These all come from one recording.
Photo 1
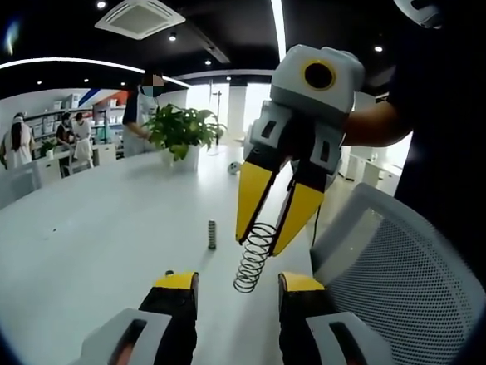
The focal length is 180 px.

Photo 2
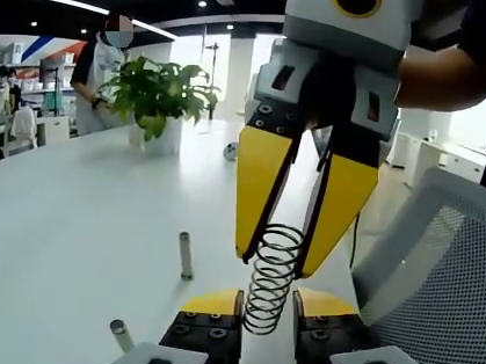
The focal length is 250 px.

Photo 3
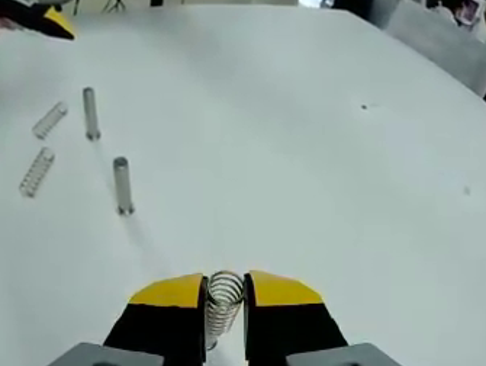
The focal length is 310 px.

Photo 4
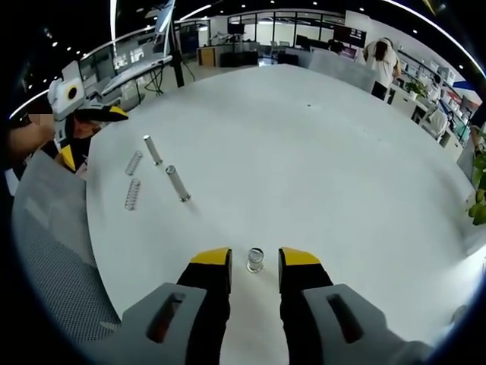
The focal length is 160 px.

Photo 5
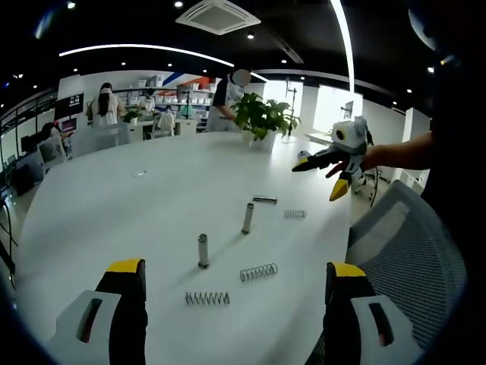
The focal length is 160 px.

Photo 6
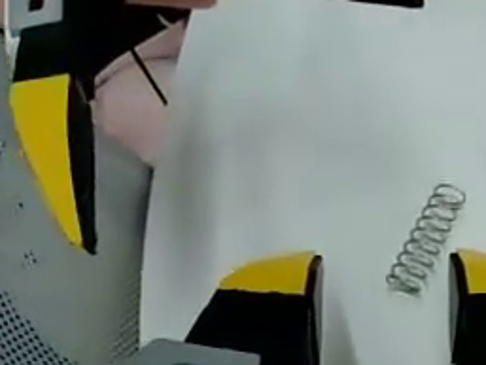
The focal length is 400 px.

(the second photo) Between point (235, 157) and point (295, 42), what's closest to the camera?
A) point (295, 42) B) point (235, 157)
A

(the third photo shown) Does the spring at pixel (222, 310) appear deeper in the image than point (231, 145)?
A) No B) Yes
A

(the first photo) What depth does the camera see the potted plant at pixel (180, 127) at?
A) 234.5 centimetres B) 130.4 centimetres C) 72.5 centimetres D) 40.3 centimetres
C

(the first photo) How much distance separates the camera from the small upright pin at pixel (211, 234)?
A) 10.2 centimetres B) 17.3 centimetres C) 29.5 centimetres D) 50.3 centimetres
C

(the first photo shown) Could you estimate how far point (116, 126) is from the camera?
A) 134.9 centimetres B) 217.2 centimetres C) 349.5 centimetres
C

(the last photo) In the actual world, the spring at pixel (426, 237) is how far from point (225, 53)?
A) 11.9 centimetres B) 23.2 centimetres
B

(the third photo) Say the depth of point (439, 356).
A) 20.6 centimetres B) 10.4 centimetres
A

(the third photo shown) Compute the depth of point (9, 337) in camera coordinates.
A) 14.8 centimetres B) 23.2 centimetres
A

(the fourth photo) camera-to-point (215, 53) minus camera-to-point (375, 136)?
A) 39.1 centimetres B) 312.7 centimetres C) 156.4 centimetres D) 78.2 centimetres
B

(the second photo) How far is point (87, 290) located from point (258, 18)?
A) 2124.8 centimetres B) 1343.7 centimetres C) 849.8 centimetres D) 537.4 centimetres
D

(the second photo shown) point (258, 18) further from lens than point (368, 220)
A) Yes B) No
A

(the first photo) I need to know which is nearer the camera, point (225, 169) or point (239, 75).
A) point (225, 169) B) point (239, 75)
A

